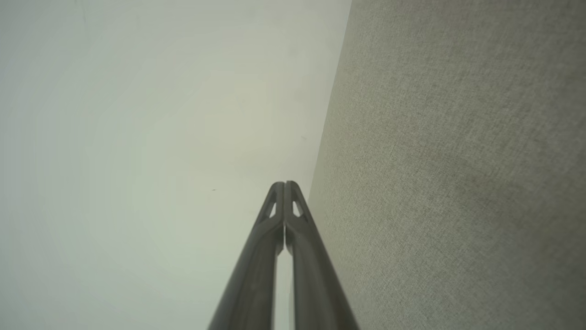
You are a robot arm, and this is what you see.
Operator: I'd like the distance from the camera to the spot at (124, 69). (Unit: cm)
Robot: 34.2 centimeters
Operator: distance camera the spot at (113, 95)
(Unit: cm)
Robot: 35.5 centimeters
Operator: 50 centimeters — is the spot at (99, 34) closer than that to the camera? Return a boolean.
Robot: true
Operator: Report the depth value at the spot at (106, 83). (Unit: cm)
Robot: 34.4 centimeters
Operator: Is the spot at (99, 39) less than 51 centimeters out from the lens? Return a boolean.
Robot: true
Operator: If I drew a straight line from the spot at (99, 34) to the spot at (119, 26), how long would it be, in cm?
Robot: 3.2 centimeters
